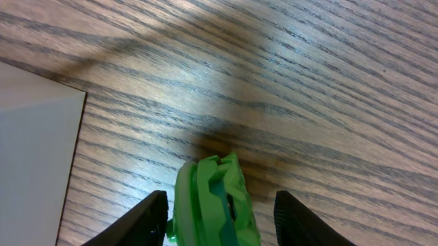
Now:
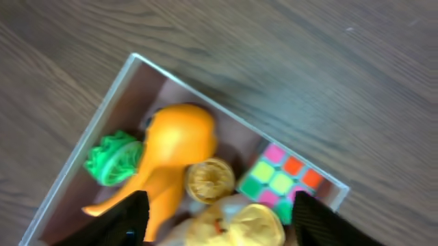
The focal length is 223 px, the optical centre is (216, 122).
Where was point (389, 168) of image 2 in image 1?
[265, 67]
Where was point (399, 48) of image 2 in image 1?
out of view
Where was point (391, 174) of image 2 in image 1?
[272, 81]
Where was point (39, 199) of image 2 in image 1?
out of view
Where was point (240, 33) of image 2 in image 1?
out of view
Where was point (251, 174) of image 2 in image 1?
out of view
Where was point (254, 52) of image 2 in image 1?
out of view
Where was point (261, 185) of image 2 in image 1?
out of view
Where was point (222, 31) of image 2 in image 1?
out of view
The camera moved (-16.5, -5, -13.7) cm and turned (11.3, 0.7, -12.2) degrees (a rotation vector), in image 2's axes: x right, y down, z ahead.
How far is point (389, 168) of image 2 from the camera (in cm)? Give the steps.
In image 1: (265, 67)
Lens distortion: small
With the camera's turn undone = (265, 67) rotated by (-11.3, -0.7, 12.2) degrees = (267, 123)
Parallax in x = 267 - 389 = -122 px
Pixels from centre = 267 - 216 = 51 px
Depth = (focal length · move right - pixels from centre · move ahead) / parallax = (223 · (-16.5) - 51 · (-13.7)) / (-122) = (-3679.5 - (-698.7)) / (-122) = -2980.8 / (-122) = 24.4 cm
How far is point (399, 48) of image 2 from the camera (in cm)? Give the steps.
In image 1: out of view, so can't triangulate
Depth ≈ 23.5 cm
